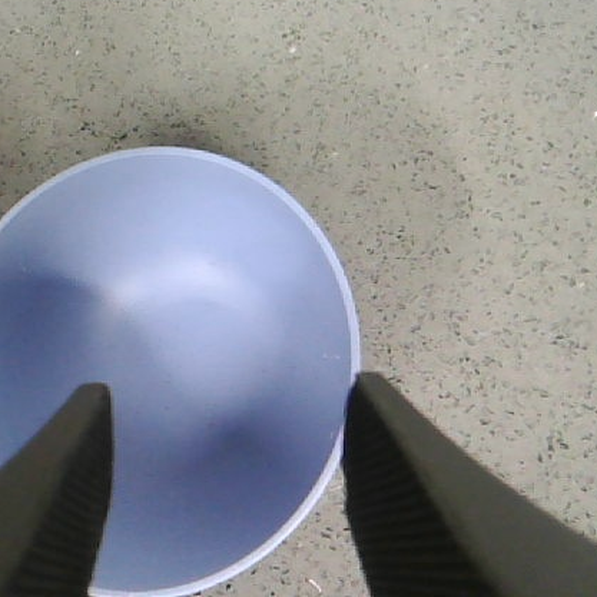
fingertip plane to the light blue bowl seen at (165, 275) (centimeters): 18.8
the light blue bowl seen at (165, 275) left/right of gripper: left
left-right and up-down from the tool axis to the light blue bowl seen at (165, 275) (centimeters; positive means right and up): [-2.8, -5.4]
